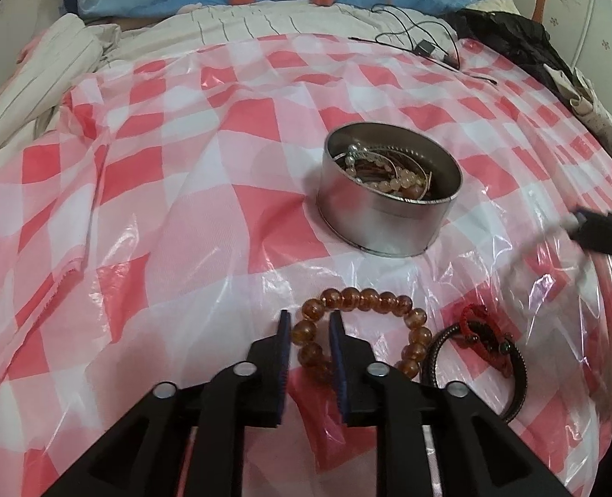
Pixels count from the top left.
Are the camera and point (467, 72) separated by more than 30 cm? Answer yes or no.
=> yes
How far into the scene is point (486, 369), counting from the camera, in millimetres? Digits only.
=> 123
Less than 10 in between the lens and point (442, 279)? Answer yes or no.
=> yes
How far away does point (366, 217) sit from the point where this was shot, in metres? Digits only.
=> 0.147
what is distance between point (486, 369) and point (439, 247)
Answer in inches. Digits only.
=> 3.6
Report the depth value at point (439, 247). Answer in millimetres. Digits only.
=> 174
